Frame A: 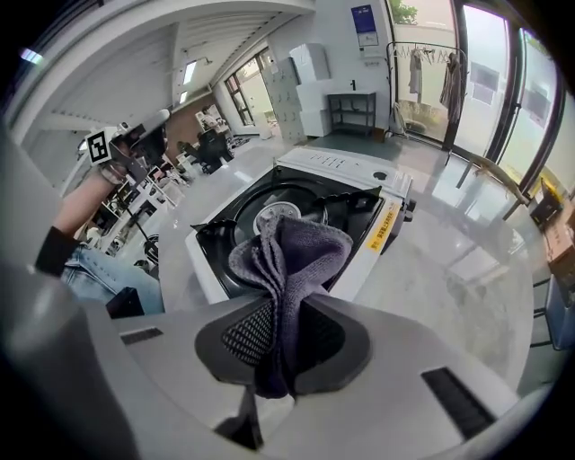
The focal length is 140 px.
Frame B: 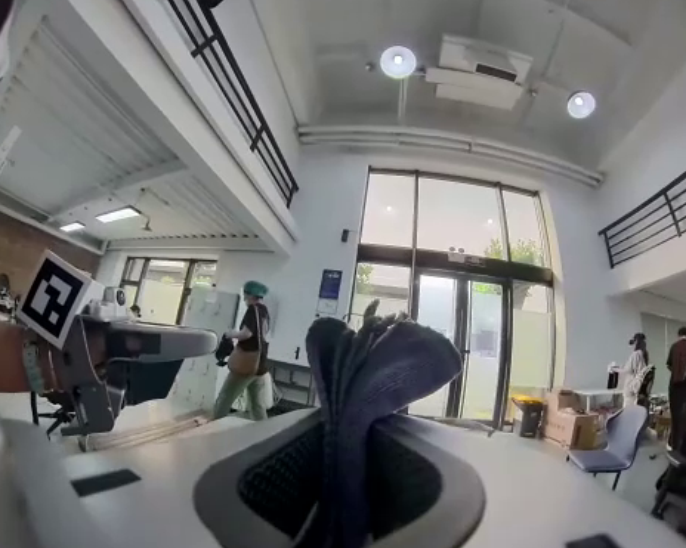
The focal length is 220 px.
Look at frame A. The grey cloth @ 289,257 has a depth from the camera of 10 cm.
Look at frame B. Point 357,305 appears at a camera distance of 327 cm.
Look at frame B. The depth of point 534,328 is 278 cm.
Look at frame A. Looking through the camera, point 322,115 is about 188 cm away.
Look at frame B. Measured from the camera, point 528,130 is 334 cm away.
